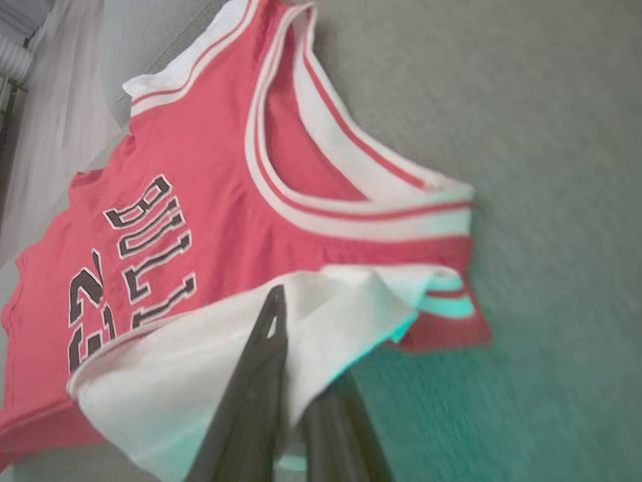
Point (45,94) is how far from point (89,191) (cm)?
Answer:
246.1 cm
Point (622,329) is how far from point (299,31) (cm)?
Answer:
20.3 cm
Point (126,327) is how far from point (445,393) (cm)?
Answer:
18.6 cm
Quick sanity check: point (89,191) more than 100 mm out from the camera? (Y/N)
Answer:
Y
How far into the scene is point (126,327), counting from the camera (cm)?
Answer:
19.6 cm
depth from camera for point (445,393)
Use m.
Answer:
0.119 m
